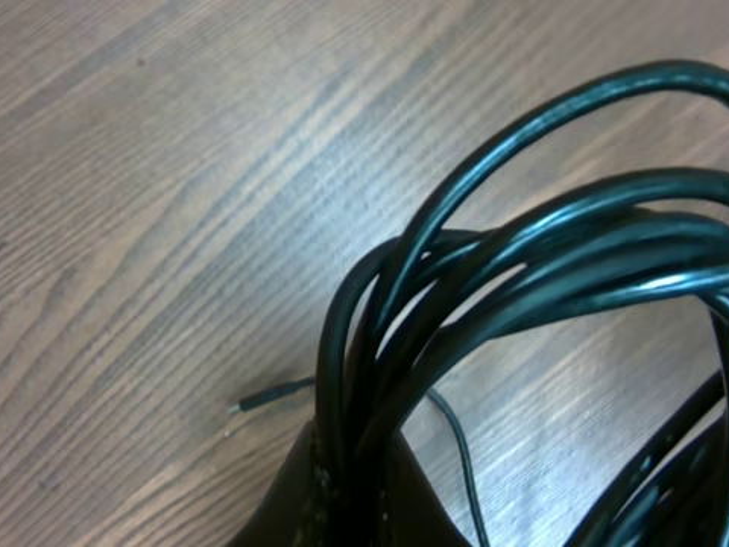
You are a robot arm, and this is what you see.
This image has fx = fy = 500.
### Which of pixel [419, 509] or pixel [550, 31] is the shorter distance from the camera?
Pixel [419, 509].

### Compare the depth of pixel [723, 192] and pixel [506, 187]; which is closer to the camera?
Pixel [723, 192].

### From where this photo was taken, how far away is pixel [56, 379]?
About 26 centimetres.

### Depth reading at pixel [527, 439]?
About 27 centimetres.

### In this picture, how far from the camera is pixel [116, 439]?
About 26 centimetres.

